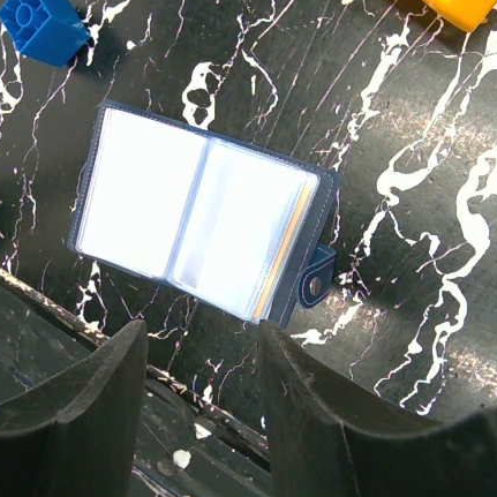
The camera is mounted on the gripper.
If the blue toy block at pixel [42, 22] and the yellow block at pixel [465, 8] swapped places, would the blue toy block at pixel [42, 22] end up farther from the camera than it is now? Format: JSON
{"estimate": "no"}

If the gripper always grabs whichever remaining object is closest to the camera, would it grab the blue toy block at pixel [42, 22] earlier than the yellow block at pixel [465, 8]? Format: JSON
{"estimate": "no"}

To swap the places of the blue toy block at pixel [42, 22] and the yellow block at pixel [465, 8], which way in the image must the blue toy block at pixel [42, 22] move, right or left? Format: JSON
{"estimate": "right"}

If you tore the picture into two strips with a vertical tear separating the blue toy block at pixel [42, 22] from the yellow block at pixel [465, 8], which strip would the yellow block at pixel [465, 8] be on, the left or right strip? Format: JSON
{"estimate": "right"}

